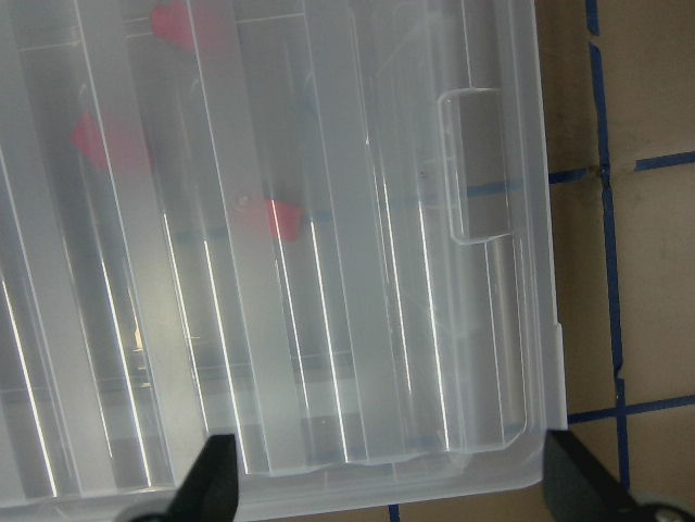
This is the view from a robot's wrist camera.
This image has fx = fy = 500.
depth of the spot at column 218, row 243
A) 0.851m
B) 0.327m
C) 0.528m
B
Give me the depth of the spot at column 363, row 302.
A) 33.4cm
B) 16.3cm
A
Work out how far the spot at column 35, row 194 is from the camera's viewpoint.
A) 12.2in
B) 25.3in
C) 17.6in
A
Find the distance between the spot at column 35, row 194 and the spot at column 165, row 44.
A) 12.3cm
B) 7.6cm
A
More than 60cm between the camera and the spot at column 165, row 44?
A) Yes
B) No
B
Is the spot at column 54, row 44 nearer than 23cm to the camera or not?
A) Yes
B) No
B
